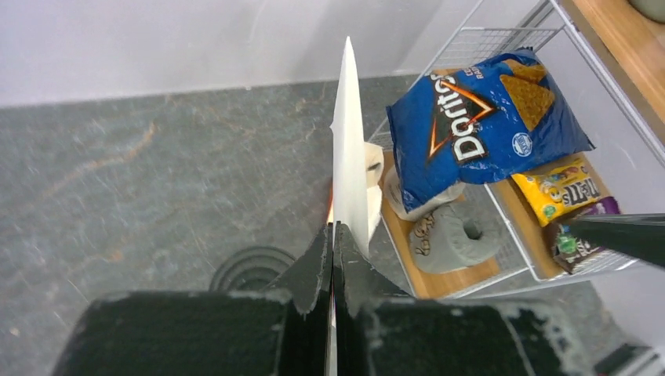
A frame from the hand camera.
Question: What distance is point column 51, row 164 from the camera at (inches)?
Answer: Close to 19.2 inches.

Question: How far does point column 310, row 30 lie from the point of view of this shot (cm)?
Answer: 59.2 centimetres from the camera.

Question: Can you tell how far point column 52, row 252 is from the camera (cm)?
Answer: About 44.6 centimetres.

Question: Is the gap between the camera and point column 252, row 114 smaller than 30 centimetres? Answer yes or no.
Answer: No.

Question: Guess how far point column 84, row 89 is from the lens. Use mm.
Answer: 530 millimetres from the camera.

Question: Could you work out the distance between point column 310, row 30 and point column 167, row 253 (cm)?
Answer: They're about 43.4 centimetres apart.

